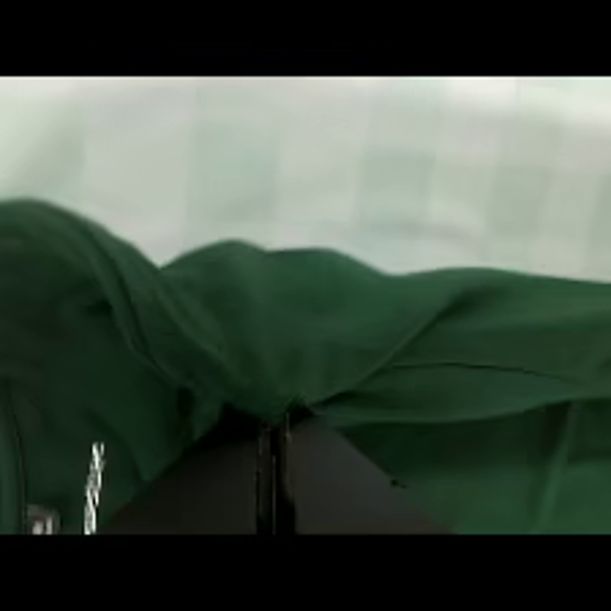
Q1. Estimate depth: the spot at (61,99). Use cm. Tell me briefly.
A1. Seen from the camera, the spot at (61,99) lies at a depth of 22.8cm.

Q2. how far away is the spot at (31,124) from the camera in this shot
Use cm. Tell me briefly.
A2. The distance from the camera to the spot at (31,124) is 22.6cm.

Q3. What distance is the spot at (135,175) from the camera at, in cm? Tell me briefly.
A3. The range from the camera to the spot at (135,175) is 24.6cm.

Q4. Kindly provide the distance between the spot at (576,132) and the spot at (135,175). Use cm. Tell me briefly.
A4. The estimated distance from the spot at (135,175) to the spot at (576,132) is 22.7cm.

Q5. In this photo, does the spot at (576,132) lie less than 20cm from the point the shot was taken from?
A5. No

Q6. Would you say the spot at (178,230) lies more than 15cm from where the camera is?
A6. Yes

